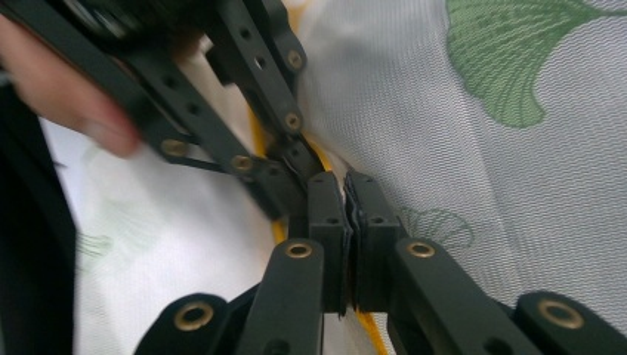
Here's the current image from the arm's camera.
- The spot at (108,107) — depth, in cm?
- 9.9 cm
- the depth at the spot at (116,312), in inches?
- 5.3 in
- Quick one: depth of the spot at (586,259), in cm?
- 10.8 cm
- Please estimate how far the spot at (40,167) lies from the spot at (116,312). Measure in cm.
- 16.5 cm
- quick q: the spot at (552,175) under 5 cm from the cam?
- No
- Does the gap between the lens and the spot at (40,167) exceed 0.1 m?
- Yes
